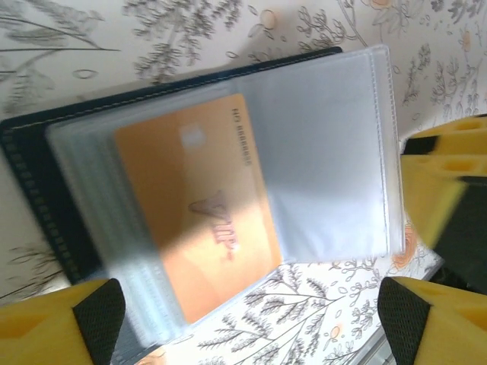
hand lateral shift for the card holder near (319, 160) - 3.1cm to the right.
the card holder near (319, 160) offset from the gripper tips along pointing direction - 5.4cm.
hand move to the orange credit card near (198, 213) - 2.1cm to the left; 0.9cm up; 3.3cm forward.
